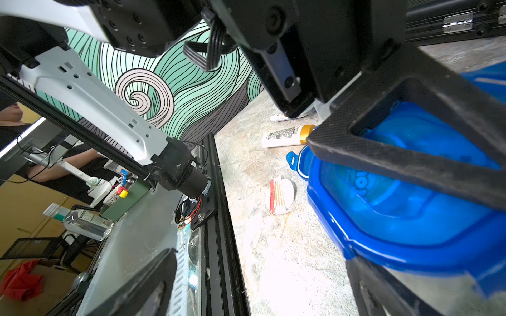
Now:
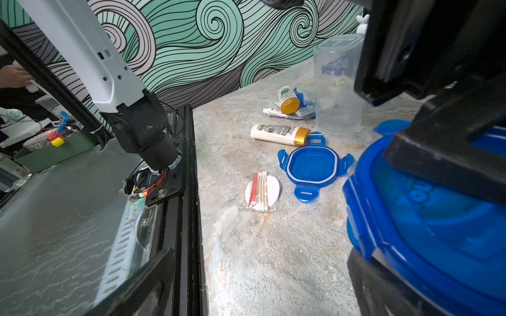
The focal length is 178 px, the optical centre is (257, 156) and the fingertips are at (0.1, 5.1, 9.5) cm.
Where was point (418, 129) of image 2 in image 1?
[318, 131]
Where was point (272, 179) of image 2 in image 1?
[286, 181]
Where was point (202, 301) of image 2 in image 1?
[246, 301]
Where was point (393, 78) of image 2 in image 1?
[295, 97]
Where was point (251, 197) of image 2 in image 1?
[270, 203]
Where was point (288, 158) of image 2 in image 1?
[297, 158]
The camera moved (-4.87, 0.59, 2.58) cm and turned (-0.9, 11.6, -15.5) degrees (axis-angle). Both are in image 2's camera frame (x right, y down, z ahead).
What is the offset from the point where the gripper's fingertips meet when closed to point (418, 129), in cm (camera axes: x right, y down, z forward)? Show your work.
Same point in image 1: (318, 131)
Lens distortion: small
Corrected for the turn = (318, 131) rotated by (0.9, -11.6, 15.5) degrees = (285, 141)
Parallax in x = 285 − 418 = -133 px
Pixels from centre = 285 − 257 = 28 px
Depth = (focal length × move right − pixels from centre × move ahead) / parallax = (178 × (-4.87) − 28 × 2.58) / (-133) = (-866.86 − 72.24) / (-133) = -939.1 / (-133) = 7.1 cm
Right of the camera = (x − centre x) × depth / focal length = (418 − 257) × 7.1 / 178 = 6.4 cm
Down from the camera = (y − centre y) × depth / focal length = (129 − 156) × 7.1 / 178 = -1.1 cm
Offset = (right, down, depth) − fingertips = (6.4, -1.1, 7.1) − (0.1, 5.1, 9.5) = (6.3, -6.2, -2.4) cm
Between the fingers? no
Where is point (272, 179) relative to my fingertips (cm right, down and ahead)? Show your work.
Same point in image 1: (286, 181)
Lens distortion: small
Corrected for the turn = (286, 181) rotated by (0.9, -11.6, 15.5) degrees = (243, 180)
Parallax in x = 243 − 272 = -29 px
Pixels from centre = 243 − 257 = -14 px
Depth = (focal length × move right − pixels from centre × move ahead) / parallax = (178 × (-4.87) − (-14) × 2.58) / (-29) = (-866.86 − (-36.12)) / (-29) = -830.74 / (-29) = 28.6 cm
Right of the camera ≈ 2.5 cm
Down from the camera ≈ 3.5 cm
Offset = (right, down, depth) − fingertips = (2.5, 3.5, 28.6) − (0.1, 5.1, 9.5) = (2.4, -1.6, 19.1) cm
Between the fingers? no
